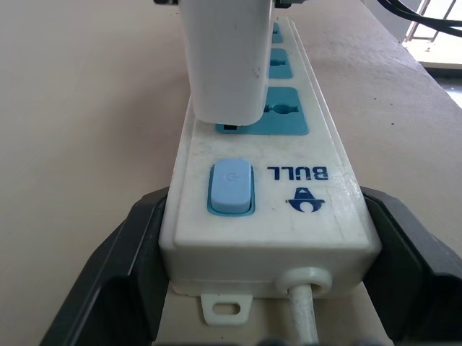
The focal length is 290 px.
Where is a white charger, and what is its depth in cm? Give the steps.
Location: (225, 58)
Opposite edges: (187, 63), (269, 63)
Apparent size = 269 - 187 = 82 px
Real size: about 2.3 cm
Depth = focal length * real size / apparent size = 290 * 2.3 / 82 = 8.1 cm
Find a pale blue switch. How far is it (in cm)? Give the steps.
Location: (231, 187)
Opposite edges: (211, 186), (250, 186)
Apparent size = 250 - 211 = 39 px
Real size: about 1.1 cm
Depth = focal length * real size / apparent size = 290 * 1.1 / 39 = 8.2 cm
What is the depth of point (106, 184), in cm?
12.4
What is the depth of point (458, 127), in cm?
16.3
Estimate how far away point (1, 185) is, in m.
0.122
